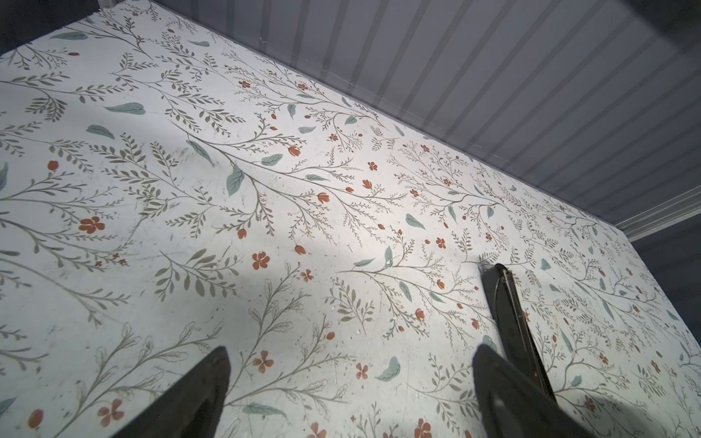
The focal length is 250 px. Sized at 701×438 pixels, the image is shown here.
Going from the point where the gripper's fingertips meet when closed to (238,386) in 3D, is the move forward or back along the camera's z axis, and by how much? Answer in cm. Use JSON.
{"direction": "forward", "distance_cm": 8.3}

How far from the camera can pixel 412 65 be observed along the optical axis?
0.442 m

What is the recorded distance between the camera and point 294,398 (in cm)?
18.6

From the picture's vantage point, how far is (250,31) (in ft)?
1.408

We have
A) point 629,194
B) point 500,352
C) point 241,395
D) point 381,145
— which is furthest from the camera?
point 629,194

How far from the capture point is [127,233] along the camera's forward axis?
0.199 m

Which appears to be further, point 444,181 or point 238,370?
point 444,181

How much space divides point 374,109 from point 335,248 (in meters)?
0.302

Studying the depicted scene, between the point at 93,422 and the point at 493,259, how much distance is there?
430mm

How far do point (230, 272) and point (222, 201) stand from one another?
0.071 meters

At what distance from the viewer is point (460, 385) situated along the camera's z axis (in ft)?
0.799

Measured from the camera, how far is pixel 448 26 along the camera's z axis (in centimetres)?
39.5

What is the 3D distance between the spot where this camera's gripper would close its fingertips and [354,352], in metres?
0.141

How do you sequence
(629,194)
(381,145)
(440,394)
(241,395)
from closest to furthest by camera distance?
(241,395) < (440,394) < (381,145) < (629,194)

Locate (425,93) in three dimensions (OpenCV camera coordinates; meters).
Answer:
(0.145, -0.227, 0.478)

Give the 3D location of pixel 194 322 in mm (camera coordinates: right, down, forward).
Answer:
(-119, 73, 186)

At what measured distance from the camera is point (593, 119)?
0.479 m

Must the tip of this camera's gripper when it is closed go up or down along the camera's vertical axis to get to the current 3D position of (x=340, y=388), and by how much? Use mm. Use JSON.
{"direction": "down", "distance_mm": 79}

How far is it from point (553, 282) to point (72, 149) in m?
0.620

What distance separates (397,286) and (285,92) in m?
0.316

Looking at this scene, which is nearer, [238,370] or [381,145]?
[238,370]

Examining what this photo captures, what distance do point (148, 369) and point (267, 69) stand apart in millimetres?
393

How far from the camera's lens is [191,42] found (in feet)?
1.165

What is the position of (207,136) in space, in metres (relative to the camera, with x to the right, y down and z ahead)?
(-0.163, -0.088, 0.280)

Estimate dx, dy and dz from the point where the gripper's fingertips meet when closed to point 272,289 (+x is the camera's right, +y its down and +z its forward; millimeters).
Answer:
(-70, 8, 127)

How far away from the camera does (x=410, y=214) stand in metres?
0.347

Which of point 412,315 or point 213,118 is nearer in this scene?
point 412,315
